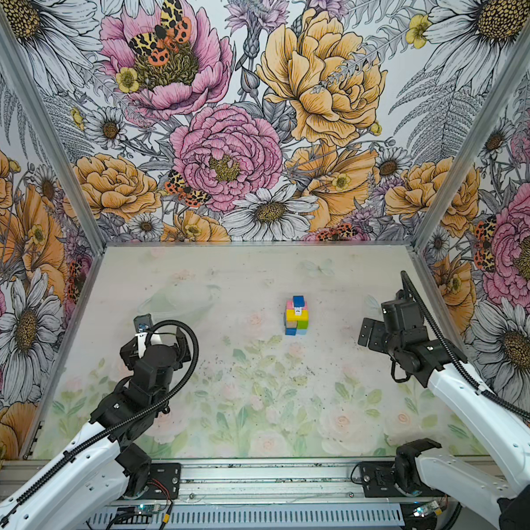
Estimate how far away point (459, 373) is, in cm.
51.7
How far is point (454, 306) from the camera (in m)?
1.092
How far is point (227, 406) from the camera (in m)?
0.863
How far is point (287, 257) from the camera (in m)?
1.220
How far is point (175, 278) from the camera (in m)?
1.136
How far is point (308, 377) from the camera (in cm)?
91.9
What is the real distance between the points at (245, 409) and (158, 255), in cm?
63.2
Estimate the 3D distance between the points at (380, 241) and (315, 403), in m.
0.707
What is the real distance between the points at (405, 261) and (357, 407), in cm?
59.4
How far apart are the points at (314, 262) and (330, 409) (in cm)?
50.2
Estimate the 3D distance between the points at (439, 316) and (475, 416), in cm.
65.2
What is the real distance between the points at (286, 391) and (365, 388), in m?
0.210
